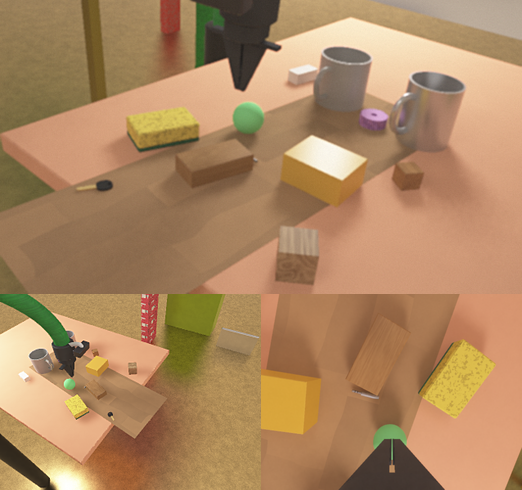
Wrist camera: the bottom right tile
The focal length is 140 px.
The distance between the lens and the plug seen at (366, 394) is 0.207m.
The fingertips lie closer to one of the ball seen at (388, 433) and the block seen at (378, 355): the ball.
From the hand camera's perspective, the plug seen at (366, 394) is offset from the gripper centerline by 0.032m up.
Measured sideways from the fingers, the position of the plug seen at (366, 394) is 0.037m left.
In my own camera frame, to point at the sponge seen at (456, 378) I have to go up.
